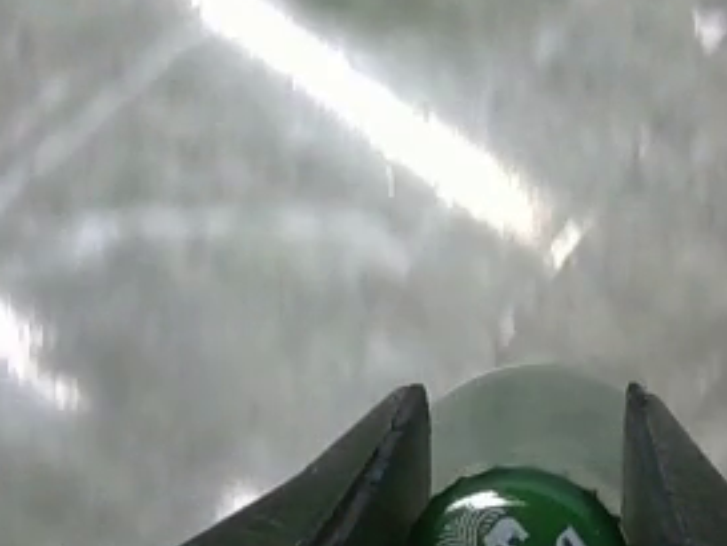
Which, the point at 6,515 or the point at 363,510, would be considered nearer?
the point at 363,510

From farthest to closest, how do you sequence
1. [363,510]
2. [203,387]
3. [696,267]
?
[203,387], [696,267], [363,510]

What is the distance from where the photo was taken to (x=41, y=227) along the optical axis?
1.056 feet

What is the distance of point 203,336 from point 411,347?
0.194ft

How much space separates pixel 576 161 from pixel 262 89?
0.093m

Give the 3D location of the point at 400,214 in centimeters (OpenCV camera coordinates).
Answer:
(1.1, -1.7, 30.1)

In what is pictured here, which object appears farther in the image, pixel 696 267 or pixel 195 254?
pixel 195 254

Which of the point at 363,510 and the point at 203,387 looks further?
the point at 203,387

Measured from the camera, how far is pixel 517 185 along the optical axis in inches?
11.61

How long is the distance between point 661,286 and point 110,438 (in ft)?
0.530

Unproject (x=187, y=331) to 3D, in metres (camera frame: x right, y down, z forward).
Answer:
(-0.048, 0.017, 0.311)

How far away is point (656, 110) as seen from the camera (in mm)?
289

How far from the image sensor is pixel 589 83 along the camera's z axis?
29.3 centimetres

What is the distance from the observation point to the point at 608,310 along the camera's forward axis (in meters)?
0.287

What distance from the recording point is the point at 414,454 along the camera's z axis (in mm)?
122

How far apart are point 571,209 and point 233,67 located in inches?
4.17

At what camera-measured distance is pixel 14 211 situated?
0.324m

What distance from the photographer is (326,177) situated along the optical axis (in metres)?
0.306

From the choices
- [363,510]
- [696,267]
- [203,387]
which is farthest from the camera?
[203,387]

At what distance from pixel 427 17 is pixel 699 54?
0.079 metres

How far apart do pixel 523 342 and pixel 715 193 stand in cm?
6.8

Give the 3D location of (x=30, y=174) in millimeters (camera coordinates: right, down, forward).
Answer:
(-94, -28, 324)

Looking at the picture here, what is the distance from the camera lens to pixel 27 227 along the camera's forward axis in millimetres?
323
